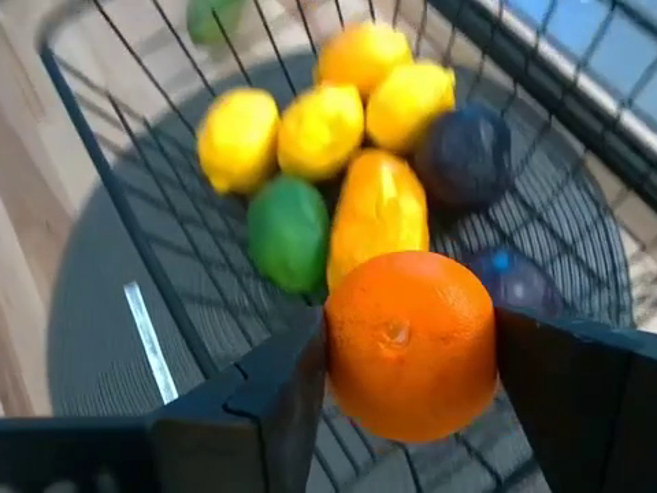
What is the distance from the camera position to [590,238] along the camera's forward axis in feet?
0.88

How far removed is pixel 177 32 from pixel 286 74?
0.399 feet

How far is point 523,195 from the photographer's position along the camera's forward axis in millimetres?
286

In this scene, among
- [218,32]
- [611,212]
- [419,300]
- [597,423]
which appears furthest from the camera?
[218,32]

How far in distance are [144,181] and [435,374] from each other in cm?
30.9

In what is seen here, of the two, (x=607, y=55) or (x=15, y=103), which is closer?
(x=607, y=55)

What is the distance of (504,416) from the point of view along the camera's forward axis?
9.53 inches

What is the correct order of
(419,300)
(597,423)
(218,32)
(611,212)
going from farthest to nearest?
(218,32) > (611,212) > (419,300) > (597,423)

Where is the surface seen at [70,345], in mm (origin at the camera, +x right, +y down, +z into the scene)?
(-167, 65, 305)

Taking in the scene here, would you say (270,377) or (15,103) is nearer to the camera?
(270,377)

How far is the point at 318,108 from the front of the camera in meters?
0.28

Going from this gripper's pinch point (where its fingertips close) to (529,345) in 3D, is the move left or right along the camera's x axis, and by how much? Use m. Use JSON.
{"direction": "right", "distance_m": 0.018}

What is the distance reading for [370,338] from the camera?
96 millimetres

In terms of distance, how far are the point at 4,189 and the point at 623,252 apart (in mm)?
446

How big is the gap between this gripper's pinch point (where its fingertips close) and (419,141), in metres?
0.18

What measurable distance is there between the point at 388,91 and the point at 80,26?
1.034 feet

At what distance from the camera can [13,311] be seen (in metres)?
0.32

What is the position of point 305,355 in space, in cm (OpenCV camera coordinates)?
(-0.4, 2.0, 8.1)

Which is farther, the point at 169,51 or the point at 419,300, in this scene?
the point at 169,51

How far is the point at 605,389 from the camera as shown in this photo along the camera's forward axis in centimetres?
6.1

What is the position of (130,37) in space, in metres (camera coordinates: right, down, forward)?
(-0.173, -0.184, 0.408)

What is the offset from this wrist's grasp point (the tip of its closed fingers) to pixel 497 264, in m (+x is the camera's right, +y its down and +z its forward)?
(0.065, -0.010, 0.111)

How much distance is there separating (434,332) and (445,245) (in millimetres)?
196

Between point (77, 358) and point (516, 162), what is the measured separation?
318mm

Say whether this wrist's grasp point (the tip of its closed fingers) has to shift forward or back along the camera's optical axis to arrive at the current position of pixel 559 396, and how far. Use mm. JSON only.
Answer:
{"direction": "back", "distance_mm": 35}

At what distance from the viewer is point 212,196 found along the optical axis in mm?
331

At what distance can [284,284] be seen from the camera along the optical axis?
0.26 metres
